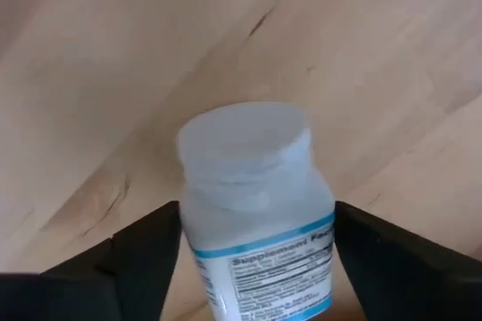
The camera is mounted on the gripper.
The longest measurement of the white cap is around 4.4 centimetres.
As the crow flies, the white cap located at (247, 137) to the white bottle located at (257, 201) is 2.0 centimetres.
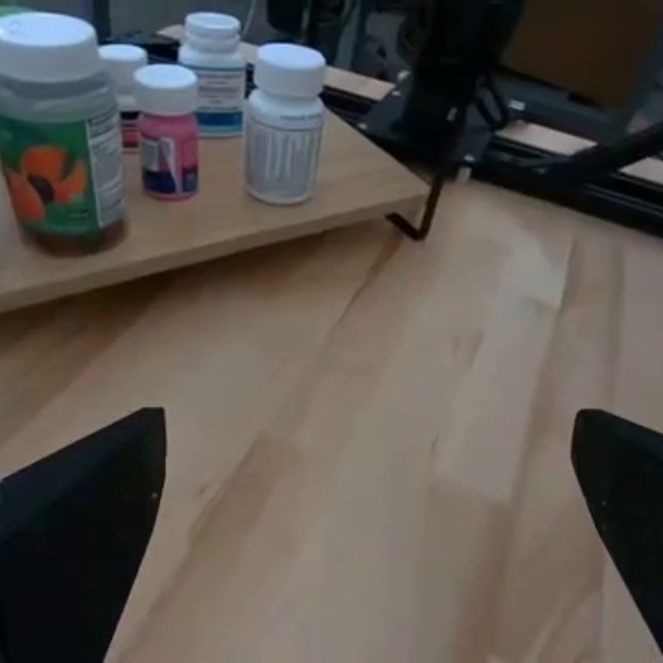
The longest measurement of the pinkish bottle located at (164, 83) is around 8.2 centimetres.
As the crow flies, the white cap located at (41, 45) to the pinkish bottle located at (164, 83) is 9.3 centimetres.
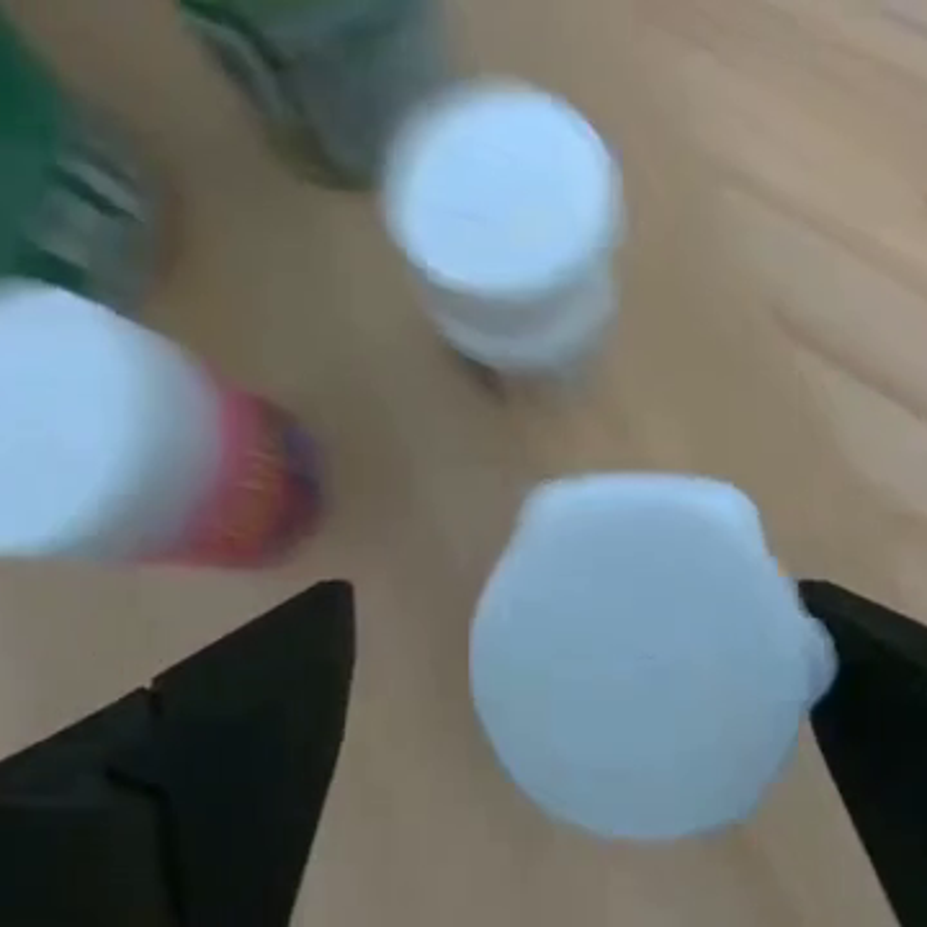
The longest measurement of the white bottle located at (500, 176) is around 4.9 centimetres.
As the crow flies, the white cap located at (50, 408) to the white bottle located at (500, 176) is 7.0 centimetres.
